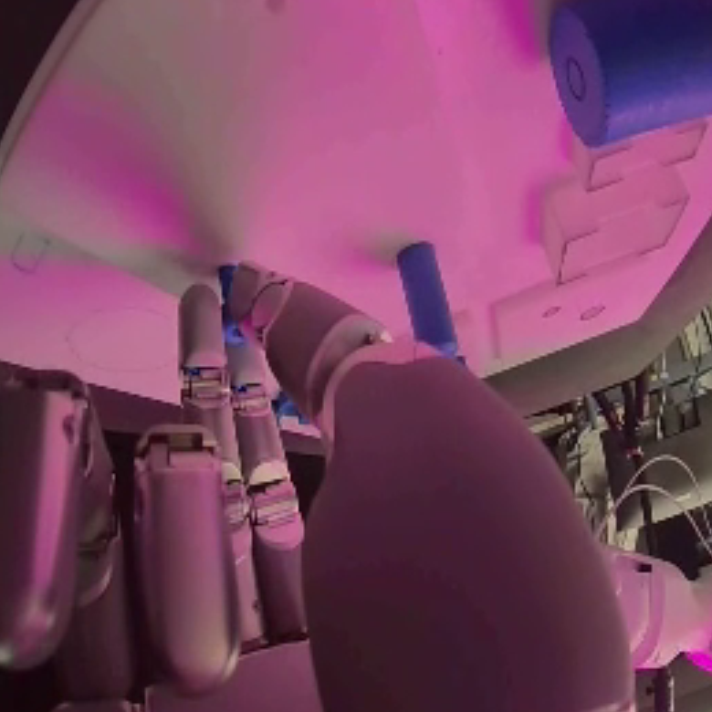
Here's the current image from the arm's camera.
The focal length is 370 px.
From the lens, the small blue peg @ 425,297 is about 6 inches away.
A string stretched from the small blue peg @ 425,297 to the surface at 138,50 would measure 4 inches.
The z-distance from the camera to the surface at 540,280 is 9 inches.
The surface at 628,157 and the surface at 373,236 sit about 4 inches from each other.
